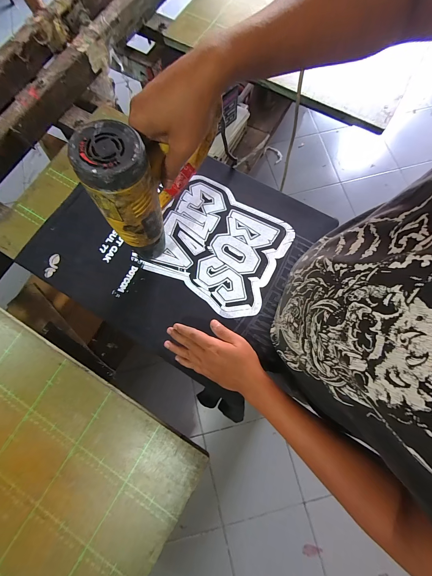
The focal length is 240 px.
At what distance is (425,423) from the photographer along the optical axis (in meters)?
0.170

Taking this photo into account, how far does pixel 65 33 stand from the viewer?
0.600 m

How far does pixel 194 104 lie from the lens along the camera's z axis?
0.776ft

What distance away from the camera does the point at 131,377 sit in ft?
3.557

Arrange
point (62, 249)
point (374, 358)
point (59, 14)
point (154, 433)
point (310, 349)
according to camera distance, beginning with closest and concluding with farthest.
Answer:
point (374, 358)
point (310, 349)
point (154, 433)
point (62, 249)
point (59, 14)

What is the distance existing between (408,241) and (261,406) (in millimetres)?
281

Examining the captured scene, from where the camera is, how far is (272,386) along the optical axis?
361mm

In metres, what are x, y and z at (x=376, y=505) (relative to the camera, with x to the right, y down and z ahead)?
(0.177, 0.241, 0.266)

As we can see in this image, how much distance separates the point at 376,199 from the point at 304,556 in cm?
194.8

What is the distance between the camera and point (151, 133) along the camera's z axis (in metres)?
0.248

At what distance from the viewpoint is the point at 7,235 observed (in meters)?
0.486

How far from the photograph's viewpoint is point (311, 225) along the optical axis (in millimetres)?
472

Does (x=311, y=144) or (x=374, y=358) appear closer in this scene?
(x=374, y=358)

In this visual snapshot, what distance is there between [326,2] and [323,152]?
163.8cm

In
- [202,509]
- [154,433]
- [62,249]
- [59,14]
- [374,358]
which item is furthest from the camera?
[202,509]

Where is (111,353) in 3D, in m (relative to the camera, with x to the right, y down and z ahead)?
(-0.467, 0.294, 1.070)

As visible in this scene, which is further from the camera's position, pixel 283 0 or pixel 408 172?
pixel 408 172

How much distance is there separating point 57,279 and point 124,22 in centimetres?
63.8

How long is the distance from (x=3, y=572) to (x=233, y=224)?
0.669 metres

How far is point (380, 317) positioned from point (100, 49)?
0.806 m

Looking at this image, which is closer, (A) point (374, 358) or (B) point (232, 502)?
(A) point (374, 358)

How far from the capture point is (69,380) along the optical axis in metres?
0.419

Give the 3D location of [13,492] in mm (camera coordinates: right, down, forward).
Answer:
(-325, 328, 384)
